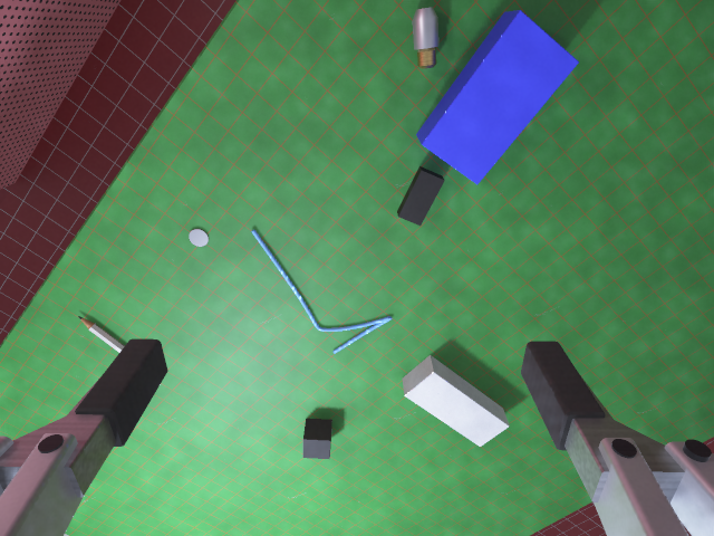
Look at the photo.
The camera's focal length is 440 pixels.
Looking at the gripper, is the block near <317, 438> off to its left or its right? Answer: Left
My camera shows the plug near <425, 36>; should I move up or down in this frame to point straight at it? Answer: Up
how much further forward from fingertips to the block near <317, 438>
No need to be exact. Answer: ~26 cm
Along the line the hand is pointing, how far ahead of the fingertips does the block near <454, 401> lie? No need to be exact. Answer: ~26 cm
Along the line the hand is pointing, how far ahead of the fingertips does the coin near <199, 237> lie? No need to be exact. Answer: ~28 cm
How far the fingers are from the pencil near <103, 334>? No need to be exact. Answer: ~43 cm
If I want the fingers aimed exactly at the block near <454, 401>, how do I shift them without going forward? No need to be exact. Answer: 11 cm to the right and 27 cm down
